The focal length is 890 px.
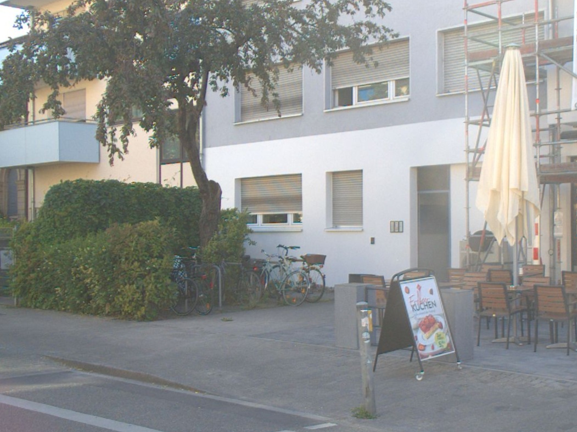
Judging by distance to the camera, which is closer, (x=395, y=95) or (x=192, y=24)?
(x=192, y=24)

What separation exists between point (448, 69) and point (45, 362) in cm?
1159

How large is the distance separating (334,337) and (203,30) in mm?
6370

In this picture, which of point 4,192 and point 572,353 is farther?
point 4,192

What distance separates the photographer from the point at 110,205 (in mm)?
18641

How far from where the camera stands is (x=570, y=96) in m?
16.0

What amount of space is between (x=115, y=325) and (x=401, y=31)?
9.72 m

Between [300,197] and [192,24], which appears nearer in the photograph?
[192,24]

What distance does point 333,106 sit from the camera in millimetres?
22355

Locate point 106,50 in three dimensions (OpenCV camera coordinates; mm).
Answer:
(-3000, -2617, 14880)

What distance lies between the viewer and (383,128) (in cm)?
2081

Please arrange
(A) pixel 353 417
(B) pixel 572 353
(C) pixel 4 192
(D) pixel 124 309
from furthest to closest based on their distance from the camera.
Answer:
(C) pixel 4 192, (D) pixel 124 309, (B) pixel 572 353, (A) pixel 353 417

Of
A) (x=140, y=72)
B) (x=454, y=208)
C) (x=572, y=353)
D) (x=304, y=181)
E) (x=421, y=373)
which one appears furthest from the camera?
(x=304, y=181)

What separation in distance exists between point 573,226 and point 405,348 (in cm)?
842

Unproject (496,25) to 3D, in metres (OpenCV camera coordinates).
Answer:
(4.47, -3.90, 18.86)

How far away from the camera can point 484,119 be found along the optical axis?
52.2 feet

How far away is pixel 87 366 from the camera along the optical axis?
1128 centimetres

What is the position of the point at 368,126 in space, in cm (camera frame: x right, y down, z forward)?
(192, -203, 2115)

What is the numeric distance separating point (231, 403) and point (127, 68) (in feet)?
21.9

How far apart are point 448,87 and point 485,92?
356 cm

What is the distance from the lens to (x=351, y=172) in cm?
2183

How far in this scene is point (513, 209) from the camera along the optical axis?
13.1m

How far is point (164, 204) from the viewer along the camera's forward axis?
19.7m
